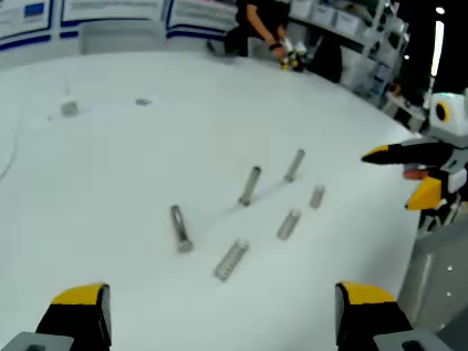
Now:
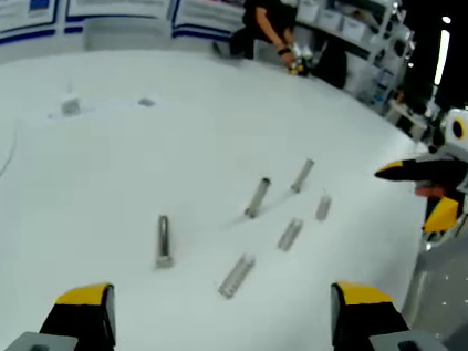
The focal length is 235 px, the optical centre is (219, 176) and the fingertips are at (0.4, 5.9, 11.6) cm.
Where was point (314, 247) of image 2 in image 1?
[311, 235]
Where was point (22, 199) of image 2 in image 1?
[26, 197]
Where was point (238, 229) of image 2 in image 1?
[233, 217]
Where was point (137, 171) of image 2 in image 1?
[135, 166]
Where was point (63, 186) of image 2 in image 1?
[65, 183]
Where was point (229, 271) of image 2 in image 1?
[223, 255]
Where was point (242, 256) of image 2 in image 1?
[236, 241]
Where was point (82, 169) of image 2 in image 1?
[82, 167]
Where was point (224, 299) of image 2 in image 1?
[219, 282]
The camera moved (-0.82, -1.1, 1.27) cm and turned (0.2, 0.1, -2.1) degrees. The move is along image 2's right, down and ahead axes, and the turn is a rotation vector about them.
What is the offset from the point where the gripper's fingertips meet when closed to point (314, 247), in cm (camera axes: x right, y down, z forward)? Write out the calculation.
Same point in image 1: (311, 235)
Lens distortion: too large to triangulate
Depth ≈ 28.4 cm
Right of the camera ≈ 12.6 cm
Down from the camera ≈ 9.3 cm
From the fingertips = (right, down, depth) − fingertips = (12.6, 9.3, 28.4) − (0.4, 5.9, 11.6) = (12.2, 3.4, 16.8) cm
Between the fingers? no
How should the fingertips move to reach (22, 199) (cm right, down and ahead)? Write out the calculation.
Same point in image 1: (26, 197)
Lens distortion: too large to triangulate
Depth ≈ 21.2 cm
Right of the camera ≈ -24.0 cm
Down from the camera ≈ 2.8 cm
From the fingertips = (right, down, depth) − fingertips = (-24.0, 2.8, 21.2) − (0.4, 5.9, 11.6) = (-24.4, -3.1, 9.6) cm
Between the fingers? no
